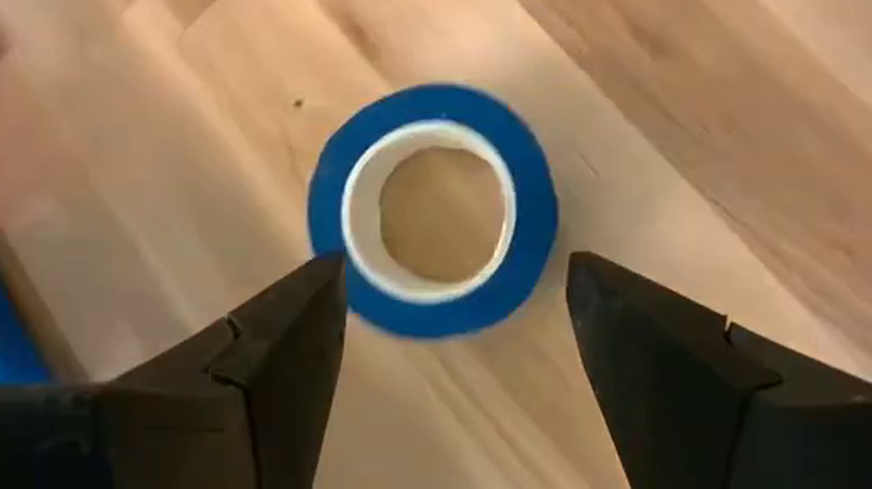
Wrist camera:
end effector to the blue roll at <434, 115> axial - 0.038 meters
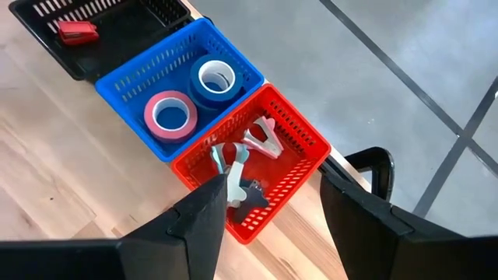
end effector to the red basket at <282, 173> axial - 0.197 meters
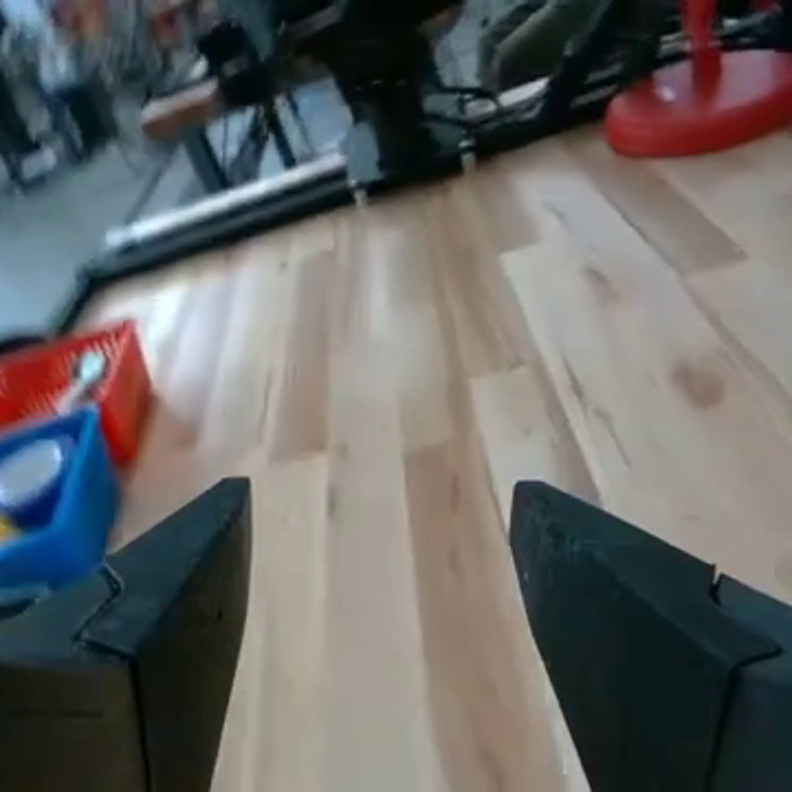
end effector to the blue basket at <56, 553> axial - 0.215 meters
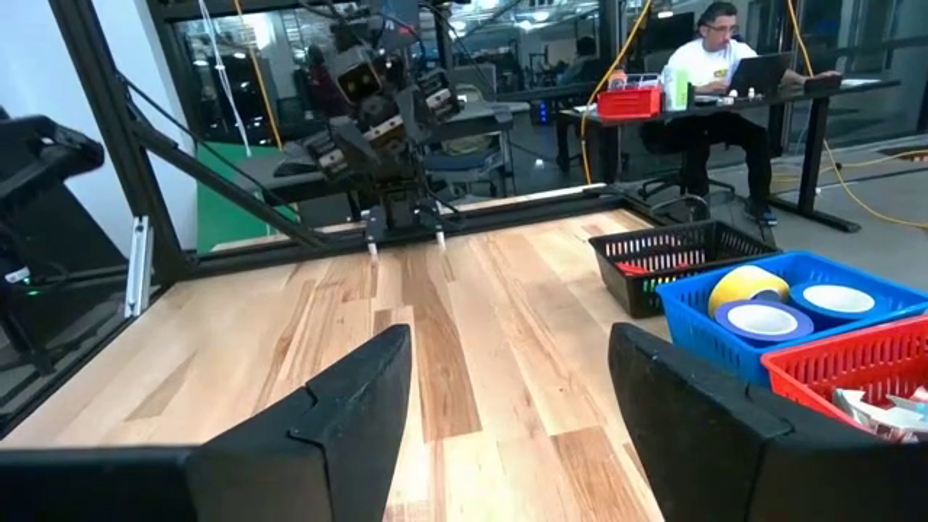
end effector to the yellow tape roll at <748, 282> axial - 0.253 meters
